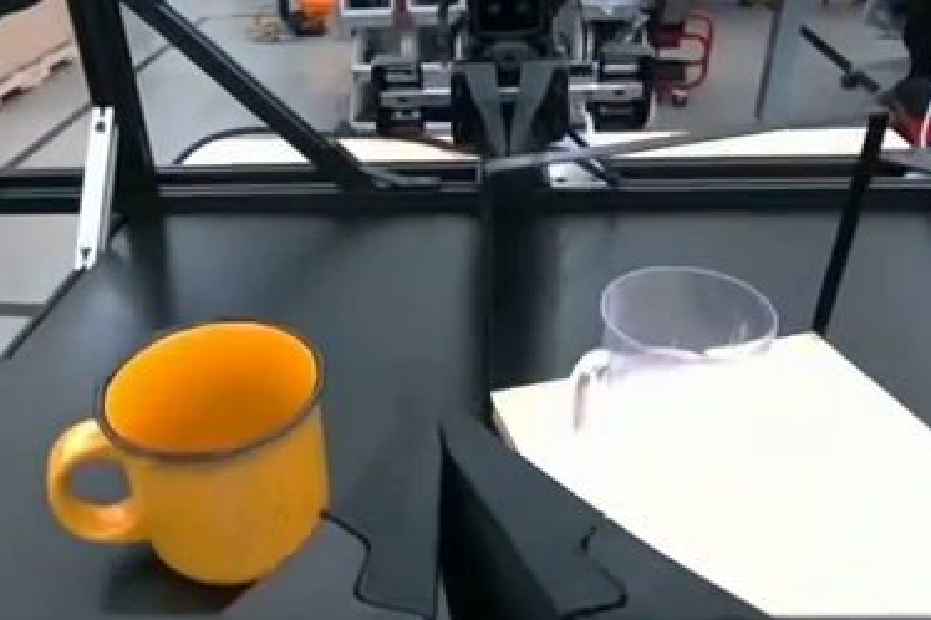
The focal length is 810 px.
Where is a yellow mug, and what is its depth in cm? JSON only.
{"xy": [210, 414], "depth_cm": 43.3}
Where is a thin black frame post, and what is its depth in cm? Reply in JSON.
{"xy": [862, 173], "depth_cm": 41.3}
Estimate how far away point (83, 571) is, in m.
0.414
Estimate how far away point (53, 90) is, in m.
3.778
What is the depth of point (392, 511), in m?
0.075
